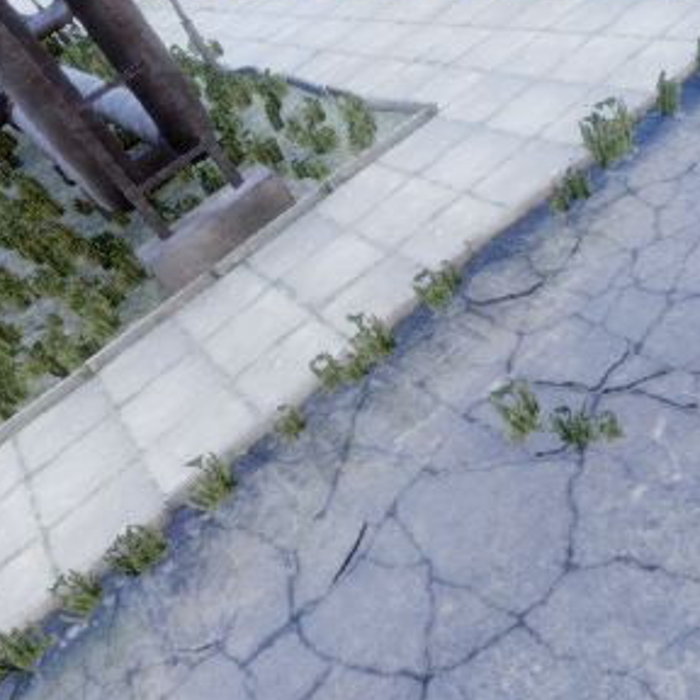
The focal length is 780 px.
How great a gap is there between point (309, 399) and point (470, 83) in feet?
17.6

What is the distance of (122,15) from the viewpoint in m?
8.30

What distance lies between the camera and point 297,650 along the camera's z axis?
4.90m

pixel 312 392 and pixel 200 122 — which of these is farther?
pixel 200 122

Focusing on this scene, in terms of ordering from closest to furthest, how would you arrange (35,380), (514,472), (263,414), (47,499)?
(514,472)
(263,414)
(47,499)
(35,380)

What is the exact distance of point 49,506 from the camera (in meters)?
7.57

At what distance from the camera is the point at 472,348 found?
610cm

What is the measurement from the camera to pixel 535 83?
9.01 m

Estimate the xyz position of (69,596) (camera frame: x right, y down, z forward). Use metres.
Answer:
(-1.94, 1.78, 6.05)

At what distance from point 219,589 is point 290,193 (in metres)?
5.85

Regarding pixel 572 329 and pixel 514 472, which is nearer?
pixel 514 472

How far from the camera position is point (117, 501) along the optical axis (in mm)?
7075

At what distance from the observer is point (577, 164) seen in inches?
278

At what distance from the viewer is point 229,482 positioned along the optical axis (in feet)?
20.7

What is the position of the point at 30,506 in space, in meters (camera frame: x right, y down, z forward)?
(-2.81, 1.43, 7.74)

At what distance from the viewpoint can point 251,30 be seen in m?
17.9

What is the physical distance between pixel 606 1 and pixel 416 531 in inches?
315

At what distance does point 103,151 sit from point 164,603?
4983mm

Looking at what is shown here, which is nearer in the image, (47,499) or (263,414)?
(263,414)

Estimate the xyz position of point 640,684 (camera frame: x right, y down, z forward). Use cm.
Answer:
(143, 164, 360)

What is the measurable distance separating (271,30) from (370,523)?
557 inches

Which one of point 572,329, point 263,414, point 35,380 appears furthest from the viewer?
point 35,380

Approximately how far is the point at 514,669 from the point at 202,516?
299 centimetres
